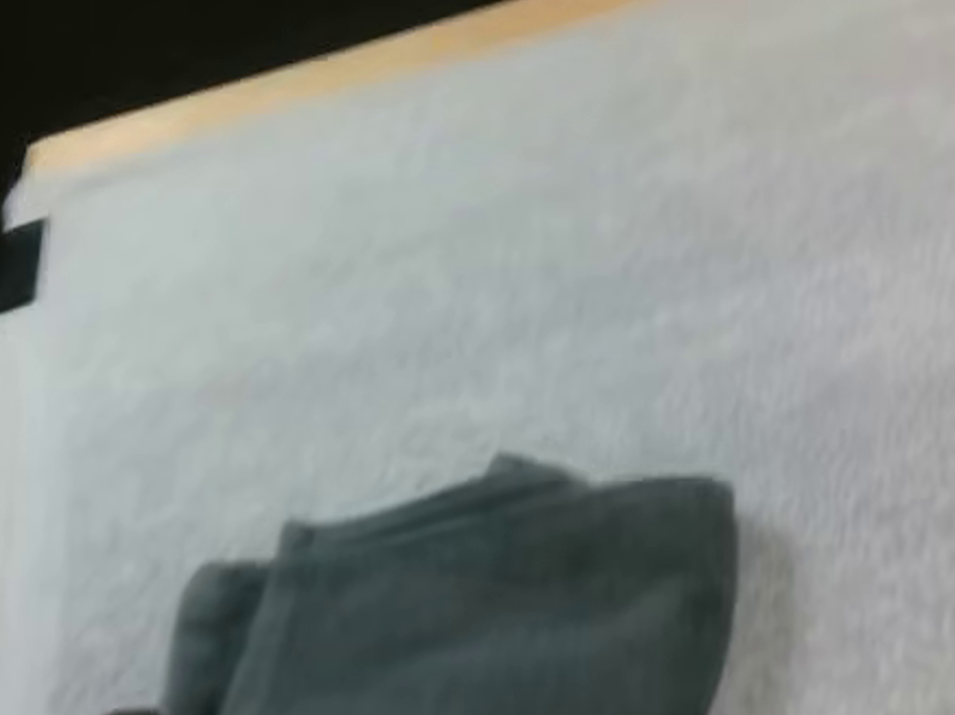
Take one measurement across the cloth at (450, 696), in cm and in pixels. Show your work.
Real size ≈ 17.9 cm
Endpoints: (167, 708), (715, 685)
Size in pixels = sqrt((715 - 167)^2 + (708 - 685)^2) = 548 px
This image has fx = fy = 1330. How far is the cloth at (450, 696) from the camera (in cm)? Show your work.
Distance from the camera = focal length * real size / size in pixels = 1330 * 17.9 / 548 = 43.4 cm
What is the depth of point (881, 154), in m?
0.54
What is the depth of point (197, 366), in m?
0.56
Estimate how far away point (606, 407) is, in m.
0.48
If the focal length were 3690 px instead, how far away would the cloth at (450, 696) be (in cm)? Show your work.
Distance from the camera = focal length * real size / size in pixels = 3690 * 17.9 / 548 = 120.5 cm
